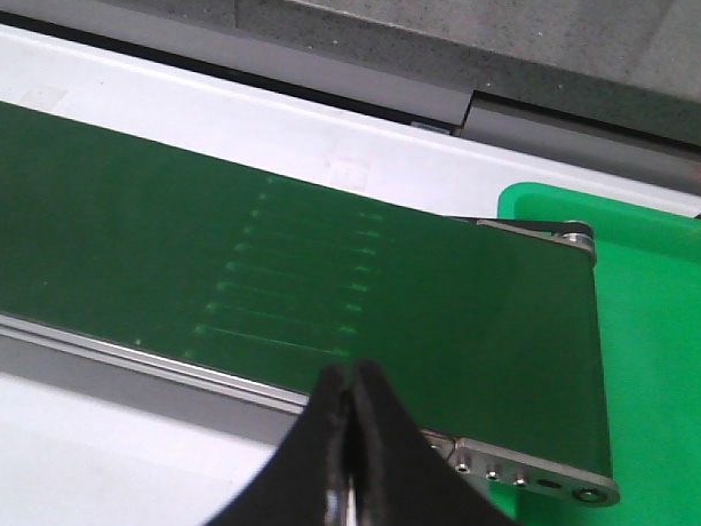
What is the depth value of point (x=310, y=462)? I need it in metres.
0.077 m
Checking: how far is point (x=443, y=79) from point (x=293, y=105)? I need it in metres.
0.141 m
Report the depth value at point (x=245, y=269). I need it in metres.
0.318 m
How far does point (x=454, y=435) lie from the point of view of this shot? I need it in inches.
10.8 in
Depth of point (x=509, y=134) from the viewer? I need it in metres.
0.533 m
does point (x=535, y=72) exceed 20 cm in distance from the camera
yes
